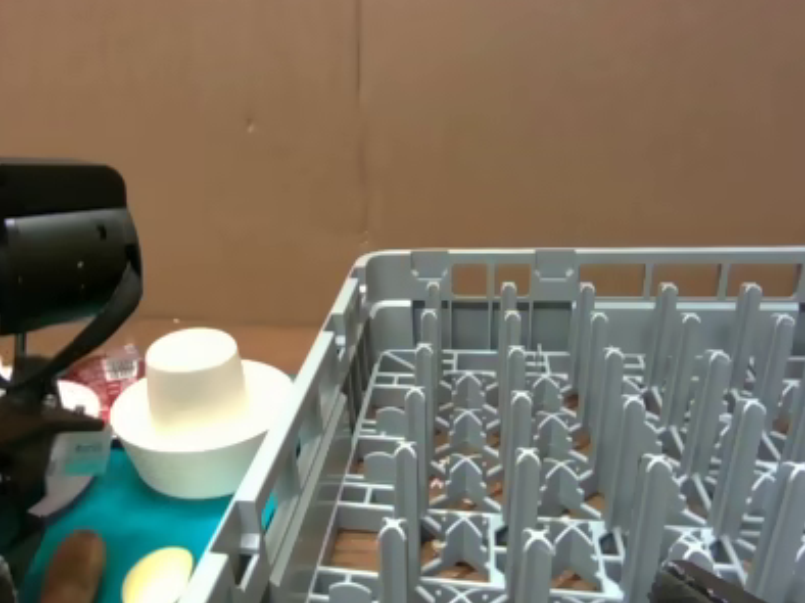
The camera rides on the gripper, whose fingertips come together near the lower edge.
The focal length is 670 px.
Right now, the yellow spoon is 28.2 cm from the gripper tips.
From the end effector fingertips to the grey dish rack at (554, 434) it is 35.5 cm.
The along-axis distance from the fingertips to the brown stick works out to 18.4 cm.
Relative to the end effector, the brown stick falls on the left.
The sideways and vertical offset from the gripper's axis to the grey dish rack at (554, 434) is 14.1 cm to the right and 15.1 cm down.
